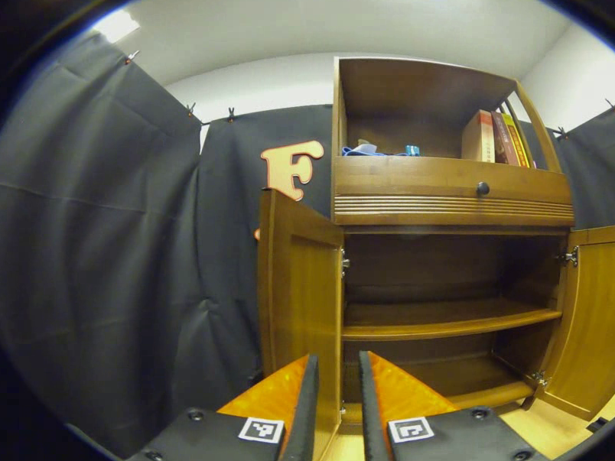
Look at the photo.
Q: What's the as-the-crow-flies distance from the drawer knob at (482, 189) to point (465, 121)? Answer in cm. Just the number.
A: 67.0
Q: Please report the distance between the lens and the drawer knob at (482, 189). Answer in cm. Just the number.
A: 38.4
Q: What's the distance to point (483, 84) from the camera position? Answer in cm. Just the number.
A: 53.7
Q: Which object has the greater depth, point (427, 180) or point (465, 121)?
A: point (465, 121)
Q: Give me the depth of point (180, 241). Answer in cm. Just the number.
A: 93.9
